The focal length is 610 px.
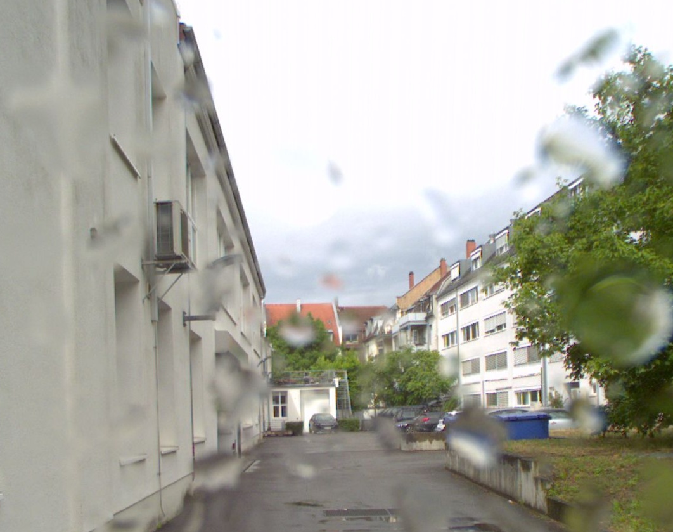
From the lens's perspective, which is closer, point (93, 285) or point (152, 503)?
point (93, 285)

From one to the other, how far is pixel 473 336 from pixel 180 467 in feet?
161

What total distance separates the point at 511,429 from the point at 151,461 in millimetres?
10620

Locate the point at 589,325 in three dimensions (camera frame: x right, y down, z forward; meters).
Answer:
(4.22, 1.05, 11.12)

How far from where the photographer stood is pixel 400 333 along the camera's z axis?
75.0 meters

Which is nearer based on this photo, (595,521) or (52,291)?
(52,291)

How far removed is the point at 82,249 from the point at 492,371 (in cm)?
4955

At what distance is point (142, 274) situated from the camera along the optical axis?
26.9 feet

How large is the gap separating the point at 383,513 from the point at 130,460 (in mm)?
4452

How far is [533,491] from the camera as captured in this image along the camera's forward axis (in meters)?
9.51

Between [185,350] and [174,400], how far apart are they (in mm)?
1540

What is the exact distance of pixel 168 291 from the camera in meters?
9.70

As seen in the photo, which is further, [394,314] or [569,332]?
[394,314]

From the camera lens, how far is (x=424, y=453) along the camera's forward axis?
2104cm

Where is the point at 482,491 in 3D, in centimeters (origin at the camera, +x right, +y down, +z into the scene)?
(279, 421, 1158)

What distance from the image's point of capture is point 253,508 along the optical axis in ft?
32.2

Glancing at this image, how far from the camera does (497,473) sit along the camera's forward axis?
1130 centimetres

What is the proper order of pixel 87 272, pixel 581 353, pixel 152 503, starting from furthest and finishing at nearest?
pixel 581 353, pixel 152 503, pixel 87 272

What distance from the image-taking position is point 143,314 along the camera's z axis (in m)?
8.10

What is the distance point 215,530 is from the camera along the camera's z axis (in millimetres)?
7814

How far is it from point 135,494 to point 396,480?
7696mm

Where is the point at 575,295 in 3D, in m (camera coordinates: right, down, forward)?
(3.78, 0.52, 10.64)

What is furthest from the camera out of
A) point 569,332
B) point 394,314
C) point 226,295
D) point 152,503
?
point 394,314
